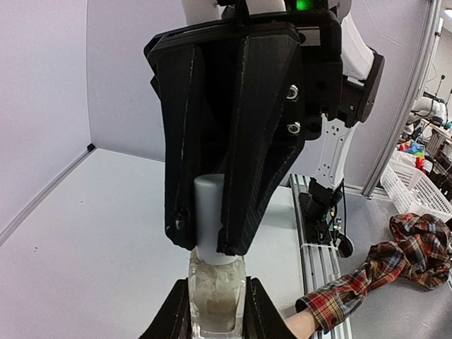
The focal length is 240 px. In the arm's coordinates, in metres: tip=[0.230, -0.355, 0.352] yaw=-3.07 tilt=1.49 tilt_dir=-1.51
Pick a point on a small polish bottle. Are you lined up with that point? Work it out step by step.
Small polish bottle: at (216, 293)
Going straight down, the gripper lands at: (220, 286)
Gap right in the image ≈ -0.003 m
Gap up in the image ≈ -0.012 m
Image right, in the arm's axes = (cos(yaw), sin(yaw)) = (cos(-3.07), sin(-3.07)) = (-0.997, -0.072)
Image up, in the arm's axes = (-sin(yaw), cos(yaw)) = (0.072, -0.997)
Move = gap right × image right + gap up × image up = -0.003 × (-0.997, -0.072) + (-0.012) × (0.072, -0.997) = (0.002, 0.012) m
Goal = tip + move = (0.230, -0.355) + (0.002, 0.012) = (0.232, -0.343) m
Length of the move = √(0.002² + 0.012²) = 0.012 m
Lined up (within 0.02 m)? 0.012 < 0.02, so yes
